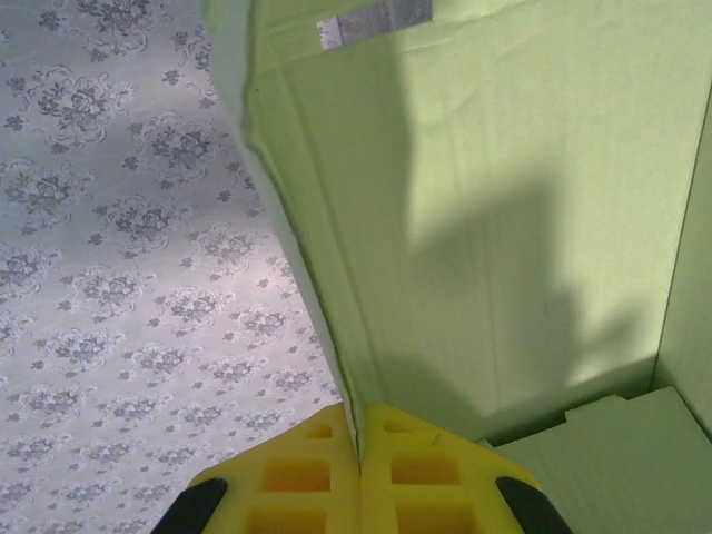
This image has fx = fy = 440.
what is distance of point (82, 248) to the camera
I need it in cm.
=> 42.0 cm
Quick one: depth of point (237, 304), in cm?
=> 51.0 cm
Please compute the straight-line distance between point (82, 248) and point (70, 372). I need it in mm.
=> 166 mm
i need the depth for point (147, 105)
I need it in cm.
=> 36.9 cm
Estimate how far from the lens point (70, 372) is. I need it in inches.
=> 19.3 in
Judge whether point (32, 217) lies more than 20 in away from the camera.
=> no
